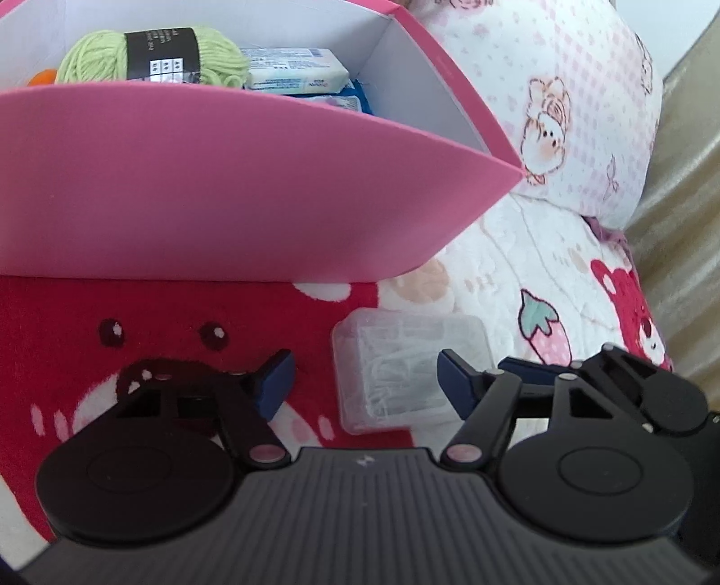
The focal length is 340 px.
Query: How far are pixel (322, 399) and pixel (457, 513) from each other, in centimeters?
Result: 11.7 cm
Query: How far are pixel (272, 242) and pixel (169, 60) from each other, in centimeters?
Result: 11.8 cm
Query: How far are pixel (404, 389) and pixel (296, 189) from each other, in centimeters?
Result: 10.3 cm
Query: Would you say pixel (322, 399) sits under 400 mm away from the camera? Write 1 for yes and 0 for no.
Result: 1
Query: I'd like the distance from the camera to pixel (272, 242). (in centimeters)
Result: 13.8 cm
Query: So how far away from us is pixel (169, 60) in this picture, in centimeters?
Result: 12.6 cm
